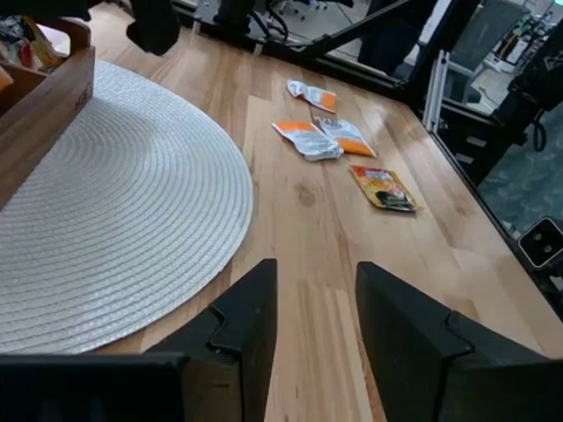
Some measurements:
Operator: Where in the image can you see any loose sachets?
Robot: (313, 131)
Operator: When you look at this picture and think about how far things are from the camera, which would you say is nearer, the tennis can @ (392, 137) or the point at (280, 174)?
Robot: Not in frame
